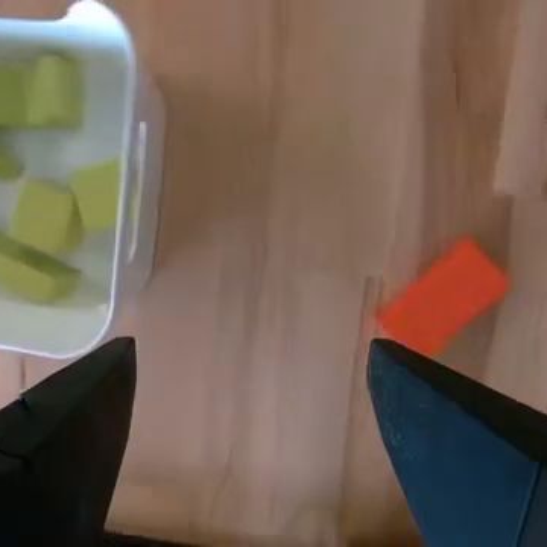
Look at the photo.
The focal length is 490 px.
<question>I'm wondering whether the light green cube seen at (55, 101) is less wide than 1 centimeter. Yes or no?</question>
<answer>no</answer>
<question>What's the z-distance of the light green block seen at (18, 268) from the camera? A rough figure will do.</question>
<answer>Somewhere near 25 centimeters.</answer>
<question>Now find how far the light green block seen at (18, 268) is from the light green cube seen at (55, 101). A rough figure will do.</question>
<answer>The distance is about 8 centimeters.</answer>
